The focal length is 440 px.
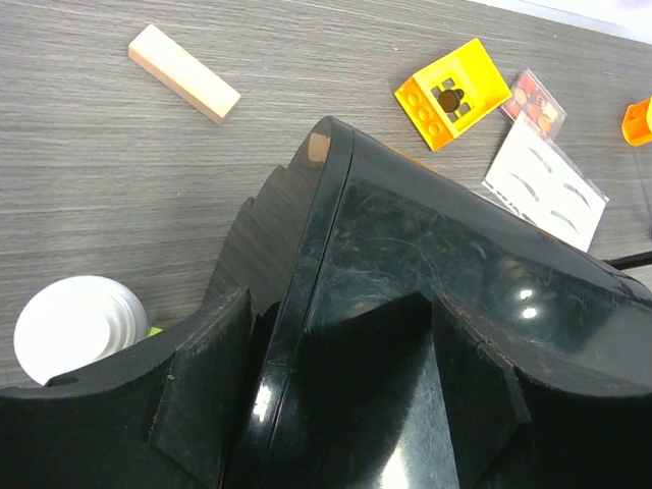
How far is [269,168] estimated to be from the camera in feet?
1.101

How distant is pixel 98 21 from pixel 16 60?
5.8 cm

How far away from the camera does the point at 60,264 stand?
27.1cm

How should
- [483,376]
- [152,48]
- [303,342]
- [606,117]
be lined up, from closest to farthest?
[483,376] → [303,342] → [152,48] → [606,117]

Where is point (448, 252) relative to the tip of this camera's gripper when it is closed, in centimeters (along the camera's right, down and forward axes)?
(3.9, -1.6, 0.7)

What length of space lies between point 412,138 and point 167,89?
20.6 centimetres

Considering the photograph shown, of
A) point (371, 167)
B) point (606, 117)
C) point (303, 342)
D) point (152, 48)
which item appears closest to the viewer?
point (303, 342)

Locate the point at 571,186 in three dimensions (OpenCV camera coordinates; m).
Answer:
(0.267, -0.062, 0.464)

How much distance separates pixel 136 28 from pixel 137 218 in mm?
137

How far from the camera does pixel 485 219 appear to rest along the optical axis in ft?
0.555

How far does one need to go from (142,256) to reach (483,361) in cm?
24.9

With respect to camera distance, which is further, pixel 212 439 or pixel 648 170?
pixel 648 170

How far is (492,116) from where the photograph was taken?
0.443m

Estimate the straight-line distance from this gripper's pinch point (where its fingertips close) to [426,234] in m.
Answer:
0.038

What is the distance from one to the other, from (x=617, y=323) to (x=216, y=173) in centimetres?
26.0

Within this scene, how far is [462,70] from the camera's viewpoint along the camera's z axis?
16.23 inches

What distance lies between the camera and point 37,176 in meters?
0.274

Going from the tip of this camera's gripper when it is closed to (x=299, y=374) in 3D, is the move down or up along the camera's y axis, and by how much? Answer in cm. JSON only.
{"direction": "down", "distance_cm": 1.8}

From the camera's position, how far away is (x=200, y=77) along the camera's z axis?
31.0 cm

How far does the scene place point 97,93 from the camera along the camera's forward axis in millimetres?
296

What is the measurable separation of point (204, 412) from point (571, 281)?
0.154 metres

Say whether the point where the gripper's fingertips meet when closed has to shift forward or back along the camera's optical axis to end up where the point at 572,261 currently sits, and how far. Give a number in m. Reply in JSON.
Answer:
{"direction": "forward", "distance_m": 0.037}

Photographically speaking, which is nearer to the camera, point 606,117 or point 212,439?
point 212,439

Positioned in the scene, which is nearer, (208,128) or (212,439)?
(212,439)

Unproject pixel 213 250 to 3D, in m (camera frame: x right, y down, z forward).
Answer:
(-0.077, 0.004, 0.308)

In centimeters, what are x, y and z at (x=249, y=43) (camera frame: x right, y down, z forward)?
(-6.0, -15.7, 34.7)

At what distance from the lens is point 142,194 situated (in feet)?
0.971
